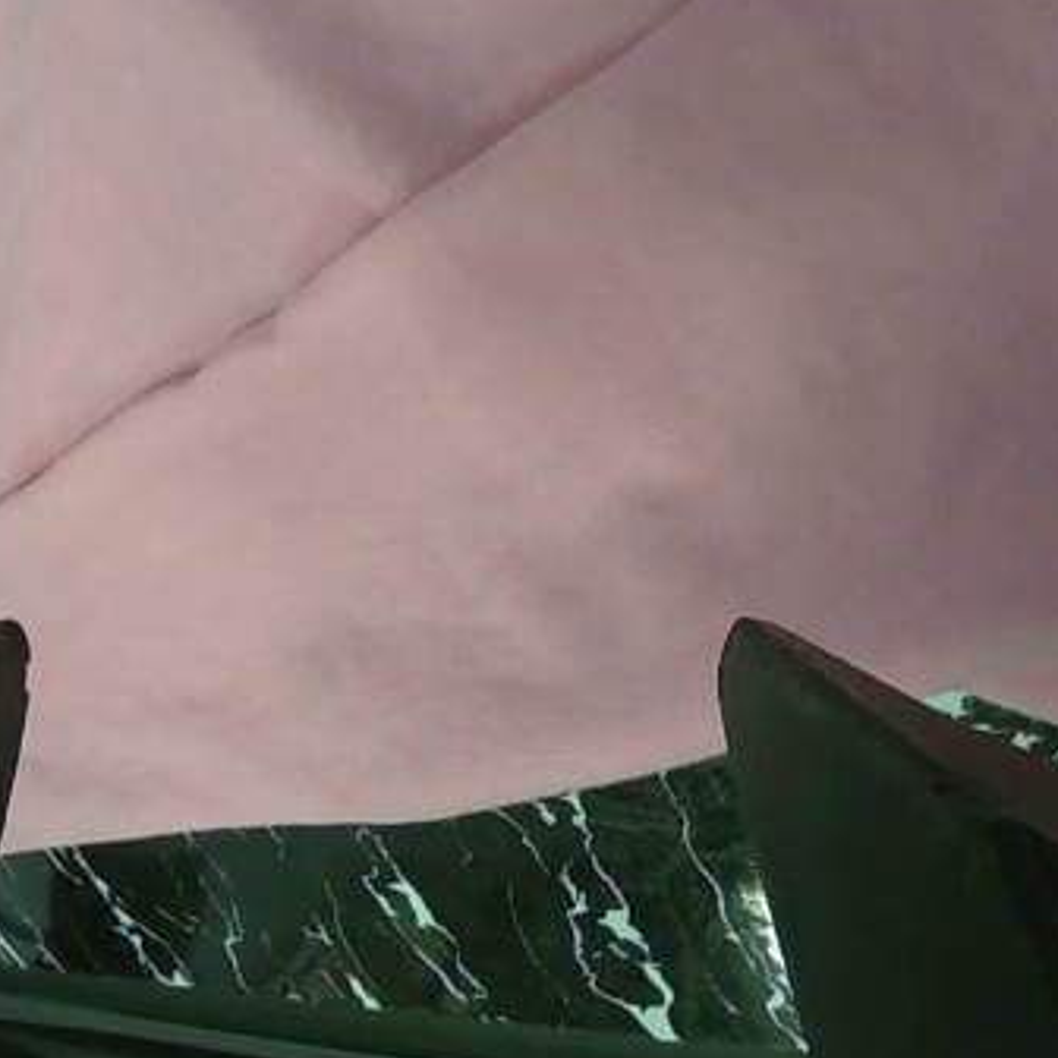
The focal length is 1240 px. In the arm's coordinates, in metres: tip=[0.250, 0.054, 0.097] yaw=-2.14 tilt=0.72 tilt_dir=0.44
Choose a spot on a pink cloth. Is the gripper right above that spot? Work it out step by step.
Pink cloth: at (366, 225)
Spot straight below the gripper: (640, 423)
Gap right in the image ≈ -0.059 m
Gap up in the image ≈ 0.020 m
Image right, in the arm's axes = (cos(yaw), sin(yaw)) = (cos(-2.14), sin(-2.14)) = (-0.539, -0.842)
Image up, in the arm's axes = (-sin(yaw), cos(yaw)) = (0.842, -0.539)
Move = gap right · image right + gap up · image up = -0.059 · (-0.539, -0.842) + 0.020 · (0.842, -0.539) = (0.049, 0.039) m
Target = tip + move = (0.250, 0.054) + (0.049, 0.039) = (0.299, 0.093) m
Distance to move = √(0.049² + 0.039²) = 0.063 m
Lined up (within 0.02 m)? 0.063 ≥ 0.02, so no
